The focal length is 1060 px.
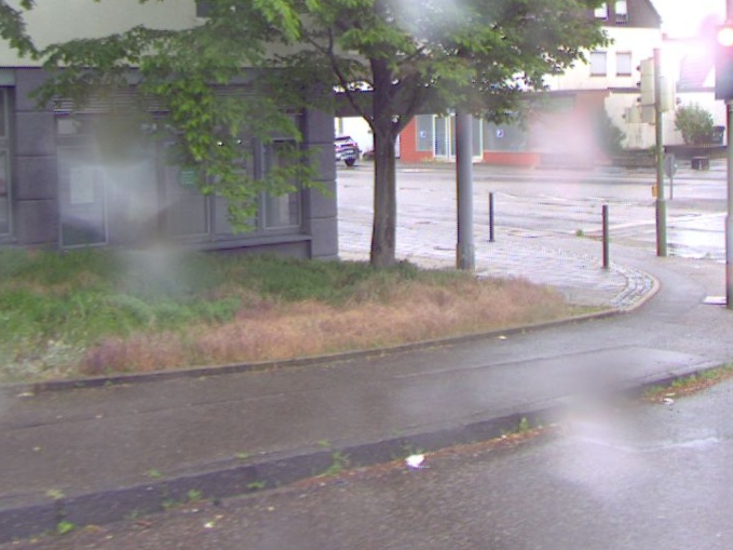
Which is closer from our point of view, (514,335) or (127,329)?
(127,329)

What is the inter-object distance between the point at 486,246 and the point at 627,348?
33.5 feet

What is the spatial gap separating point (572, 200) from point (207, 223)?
17.8m

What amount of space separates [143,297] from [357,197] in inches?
140

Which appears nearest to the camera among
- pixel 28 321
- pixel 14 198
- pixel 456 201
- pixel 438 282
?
pixel 28 321

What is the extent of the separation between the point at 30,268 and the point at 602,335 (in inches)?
211

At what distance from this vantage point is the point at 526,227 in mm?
22940

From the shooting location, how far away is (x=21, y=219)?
12.2 meters

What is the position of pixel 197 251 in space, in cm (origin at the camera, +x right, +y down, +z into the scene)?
(-196, -26, 1212)

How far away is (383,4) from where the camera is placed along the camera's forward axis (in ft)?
29.3

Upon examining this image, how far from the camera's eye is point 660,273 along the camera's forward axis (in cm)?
1499

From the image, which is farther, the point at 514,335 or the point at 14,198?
the point at 14,198

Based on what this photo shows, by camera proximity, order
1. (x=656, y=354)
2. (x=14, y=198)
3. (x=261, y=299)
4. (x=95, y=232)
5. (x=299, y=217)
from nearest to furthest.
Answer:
(x=656, y=354)
(x=261, y=299)
(x=14, y=198)
(x=95, y=232)
(x=299, y=217)

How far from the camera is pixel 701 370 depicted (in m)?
8.53

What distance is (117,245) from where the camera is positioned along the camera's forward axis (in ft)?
39.0

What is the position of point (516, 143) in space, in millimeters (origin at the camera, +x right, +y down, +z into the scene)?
(7168, -6133, 51891)

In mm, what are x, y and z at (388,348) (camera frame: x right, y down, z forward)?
(152, 536, 8335)

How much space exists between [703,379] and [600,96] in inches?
1712

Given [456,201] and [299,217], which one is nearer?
[299,217]

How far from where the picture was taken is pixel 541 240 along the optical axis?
19.8 m

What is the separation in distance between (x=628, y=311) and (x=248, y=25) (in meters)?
4.87

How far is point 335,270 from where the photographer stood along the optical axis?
11434 mm

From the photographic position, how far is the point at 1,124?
12.1m
